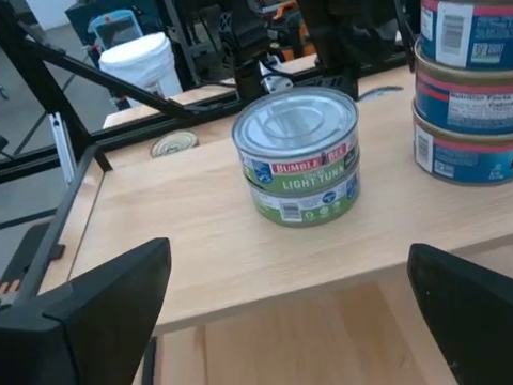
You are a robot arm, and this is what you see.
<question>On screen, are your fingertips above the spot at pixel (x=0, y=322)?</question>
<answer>Yep.</answer>
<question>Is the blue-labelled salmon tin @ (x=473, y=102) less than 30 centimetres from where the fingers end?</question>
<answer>Yep.</answer>
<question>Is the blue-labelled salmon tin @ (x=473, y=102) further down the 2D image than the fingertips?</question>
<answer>Nope.</answer>
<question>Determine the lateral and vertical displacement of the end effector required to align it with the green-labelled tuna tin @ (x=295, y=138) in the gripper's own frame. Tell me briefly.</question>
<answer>Jog 1.1 centimetres right and 1.3 centimetres up.</answer>
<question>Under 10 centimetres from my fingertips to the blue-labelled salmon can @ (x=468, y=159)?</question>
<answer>Nope.</answer>
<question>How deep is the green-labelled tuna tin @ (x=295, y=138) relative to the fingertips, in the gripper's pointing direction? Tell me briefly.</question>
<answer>About 11.8 centimetres along the axis.</answer>
